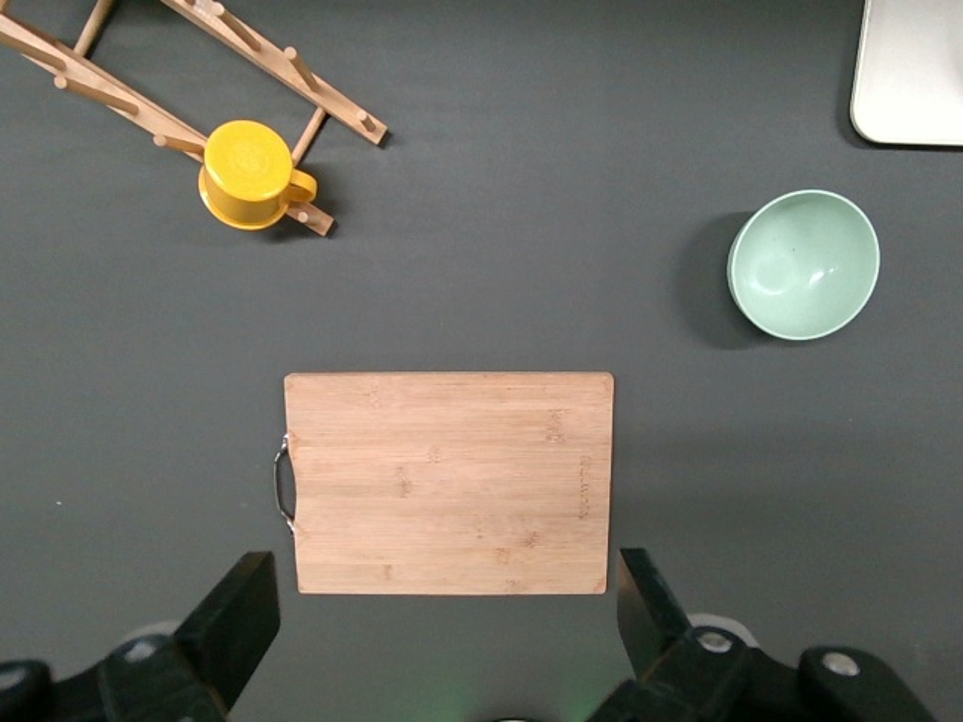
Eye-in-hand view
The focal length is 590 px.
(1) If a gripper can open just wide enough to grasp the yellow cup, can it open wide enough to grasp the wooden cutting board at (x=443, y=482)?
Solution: No
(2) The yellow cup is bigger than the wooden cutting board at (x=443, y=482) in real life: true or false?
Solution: False
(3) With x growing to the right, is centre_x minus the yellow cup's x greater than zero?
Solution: Yes
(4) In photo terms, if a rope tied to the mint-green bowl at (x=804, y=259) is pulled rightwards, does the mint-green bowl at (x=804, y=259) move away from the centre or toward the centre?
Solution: Away from the centre
